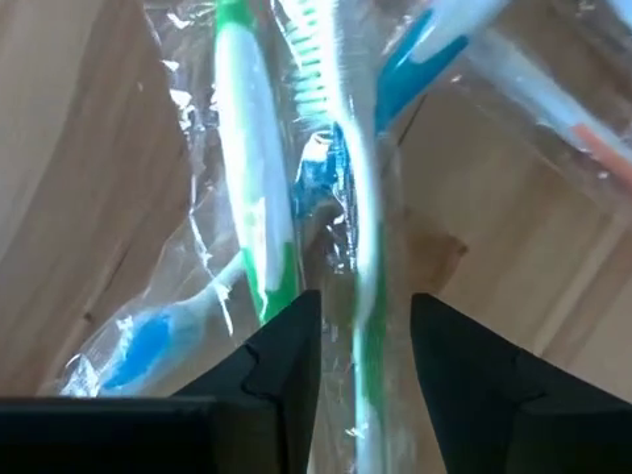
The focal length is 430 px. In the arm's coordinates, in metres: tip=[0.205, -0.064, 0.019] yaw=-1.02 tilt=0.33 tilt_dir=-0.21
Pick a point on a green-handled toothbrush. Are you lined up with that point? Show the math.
Green-handled toothbrush: pixel (250, 136)
Spot straight below the gripper: (364, 314)
Gap right in the picture ≈ -0.028 m
Gap up in the picture ≈ 0.044 m
Picture right, in the arm's axes = (cos(yaw), sin(yaw)) = (cos(-1.02), sin(-1.02)) = (0.523, -0.852)
Picture up, in the arm's axes = (-sin(yaw), cos(yaw)) = (0.852, 0.523)
Move = gap right × picture right + gap up × picture up = -0.028 × (0.523, -0.852) + 0.044 × (0.852, 0.523) = (0.023, 0.047) m
Target = tip + move = (0.205, -0.064) + (0.023, 0.047) = (0.228, -0.017) m
Distance to move = √(0.023² + 0.047²) = 0.052 m
Lined up (within 0.02 m)? 0.052 ≥ 0.02, so no
